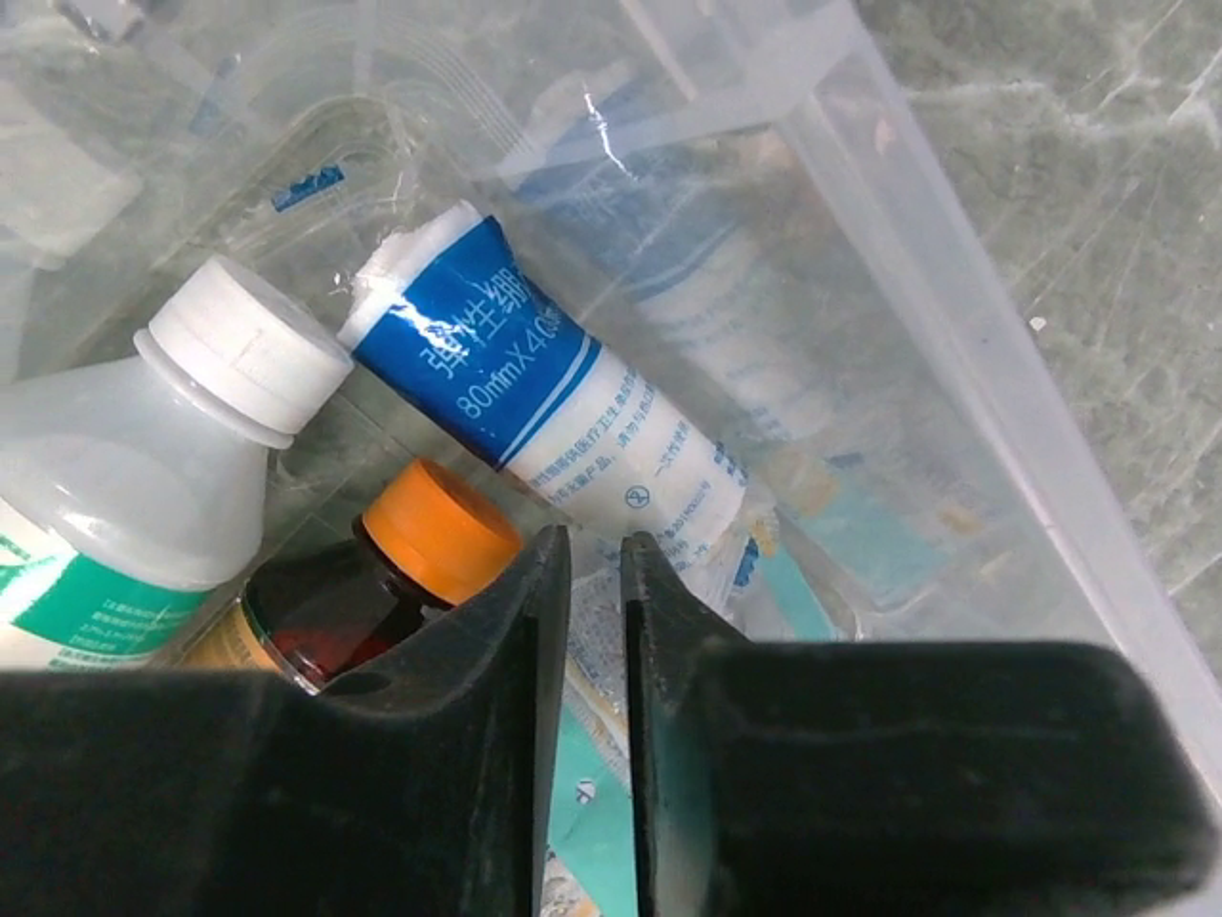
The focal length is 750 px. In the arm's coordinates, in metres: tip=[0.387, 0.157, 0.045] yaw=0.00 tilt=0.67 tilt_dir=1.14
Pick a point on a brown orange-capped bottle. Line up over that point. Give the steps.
Brown orange-capped bottle: pixel (316, 616)
Going straight down, the gripper lands at: (607, 535)
Error right in the picture ≈ -0.055 m
Error up in the picture ≈ -0.007 m
Picture right, in the arm's axes = (cos(yaw), sin(yaw)) = (cos(0.00), sin(0.00)) = (1.000, 0.000)
Picture up, in the arm's axes = (-sin(yaw), cos(yaw)) = (0.000, 1.000)
Move = error right * picture right + error up * picture up = -0.055 * (1.000, 0.000) + (-0.007) * (0.000, 1.000) = (-0.055, -0.007) m
Target = tip + move = (0.387, 0.157) + (-0.055, -0.007) = (0.332, 0.150) m
Length of the move = sqrt((-0.055)^2 + (-0.007)^2) = 0.055 m
Lined up to begin with (within 0.02 m)? 0.055 >= 0.02, so no
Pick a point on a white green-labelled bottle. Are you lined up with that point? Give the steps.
White green-labelled bottle: pixel (134, 459)
Going straight down, the gripper lands at: (607, 535)
Error right in the picture ≈ -0.077 m
Error up in the picture ≈ 0.026 m
Picture right, in the arm's axes = (cos(yaw), sin(yaw)) = (cos(0.00), sin(0.00)) = (1.000, 0.000)
Picture up, in the arm's axes = (-sin(yaw), cos(yaw)) = (0.000, 1.000)
Move = error right * picture right + error up * picture up = -0.077 * (1.000, 0.000) + 0.026 * (0.000, 1.000) = (-0.077, 0.026) m
Target = tip + move = (0.387, 0.157) + (-0.077, 0.026) = (0.310, 0.183) m
Length of the move = sqrt((-0.077)^2 + 0.026^2) = 0.081 m
Lined up (within 0.02 m)? 0.081 >= 0.02, so no
